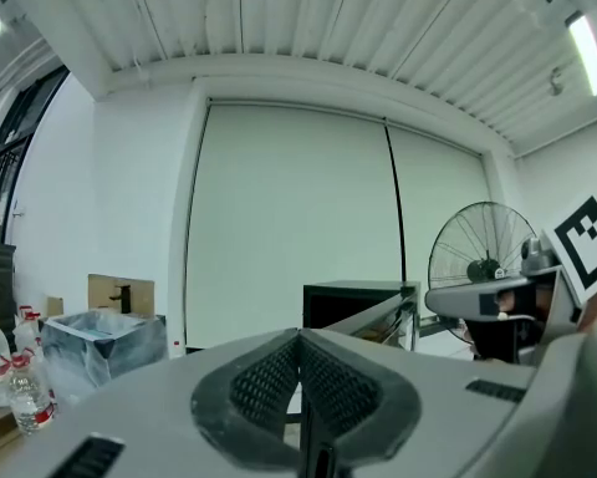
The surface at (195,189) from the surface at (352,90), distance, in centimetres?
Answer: 165.0 centimetres
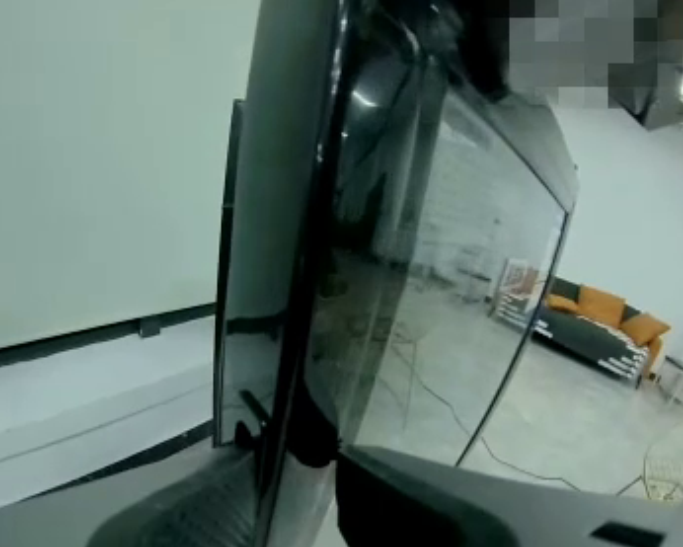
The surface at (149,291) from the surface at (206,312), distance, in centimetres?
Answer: 35.6 centimetres
